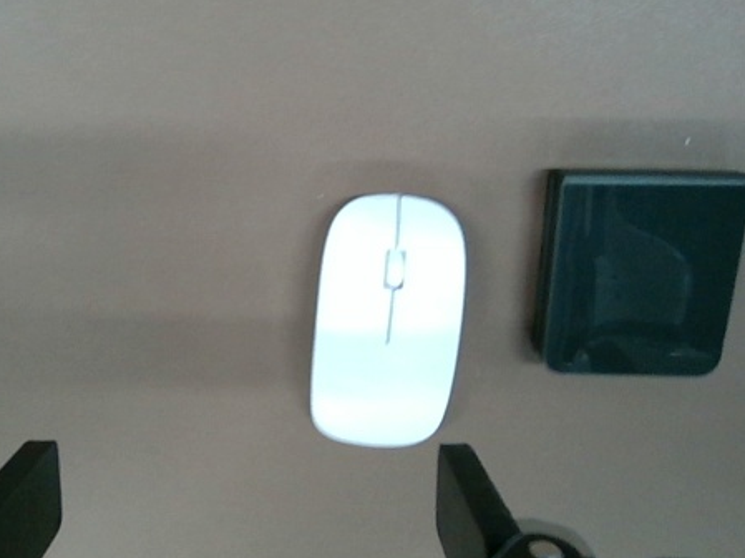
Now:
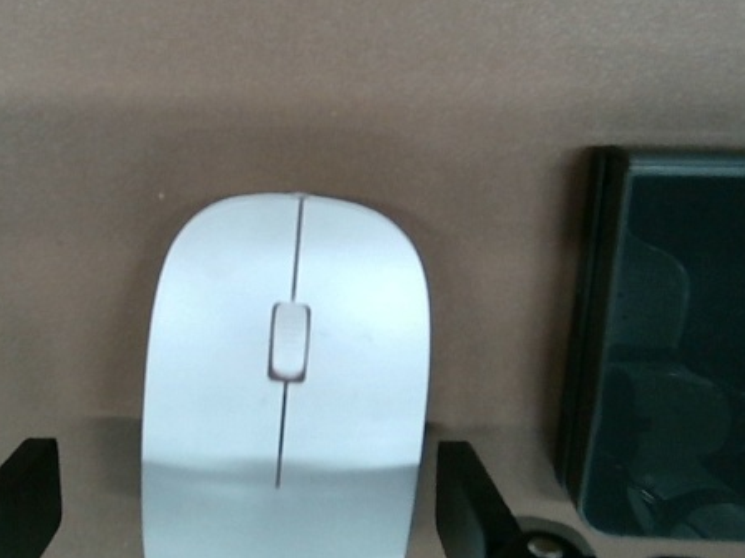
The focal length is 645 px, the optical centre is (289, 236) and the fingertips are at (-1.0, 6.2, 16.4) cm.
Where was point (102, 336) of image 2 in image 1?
[285, 272]
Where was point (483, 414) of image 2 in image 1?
[493, 312]
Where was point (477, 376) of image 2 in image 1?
[489, 291]
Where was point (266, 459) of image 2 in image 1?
[381, 329]
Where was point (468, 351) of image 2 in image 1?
[484, 278]
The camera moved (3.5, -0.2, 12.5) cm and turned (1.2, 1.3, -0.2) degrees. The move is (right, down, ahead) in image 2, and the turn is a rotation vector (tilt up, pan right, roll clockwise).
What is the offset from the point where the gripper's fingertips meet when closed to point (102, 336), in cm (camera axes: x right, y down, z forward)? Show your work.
Match in image 1: (285, 272)
Lens distortion: small
Without the rotation = (285, 272) rotated by (-1.2, -1.3, 0.2) degrees = (270, 286)
Disparity in x = 270 - 102 = 168 px
Pixels from centre = 270 - 289 = -19 px
Depth = (focal length * move right - pixels from centre * move ahead) / disparity = (645 * 3.5 - (-19) * 12.5) / 168 = (2257.5 - (-237.5)) / 168 = 2495 / 168 = 14.9 cm
Right of the camera = (x - centre x) * depth / focal length = (102 - 289) * 14.9 / 645 = -4.3 cm
Down from the camera = (y - centre y) * depth / focal length = (336 - 236) * 14.9 / 645 = 2.3 cm
Offset = (right, down, depth) - fingertips = (-4.3, 2.3, 14.9) - (-1.0, 6.2, 16.4) = (-3.3, -3.9, -1.5) cm
Is that point where the fingertips would close? no
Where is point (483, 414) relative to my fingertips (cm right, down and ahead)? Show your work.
Match in image 1: (493, 312)
Lens distortion: small
Without the rotation = (493, 312) rotated by (-1.2, -1.3, 0.2) degrees = (477, 326)
Disparity in y = 326 - 414 = -88 px
Pixels from centre = 326 - 236 = 90 px
Depth = (focal length * move down - pixels from centre * move ahead) / disparity = (645 * (-0.2) - 90 * 12.5) / (-88) = (-129 - 1125) / (-88) = -1254 / (-88) = 14.2 cm
Right of the camera = (x - centre x) * depth / focal length = (483 - 289) * 14.2 / 645 = 4.3 cm
Down from the camera = (y - centre y) * depth / focal length = (414 - 236) * 14.2 / 645 = 3.9 cm
Offset = (right, down, depth) - fingertips = (4.3, 3.9, 14.2) - (-1.0, 6.2, 16.4) = (5.3, -2.3, -2.2) cm
Is that point where the fingertips would close? no
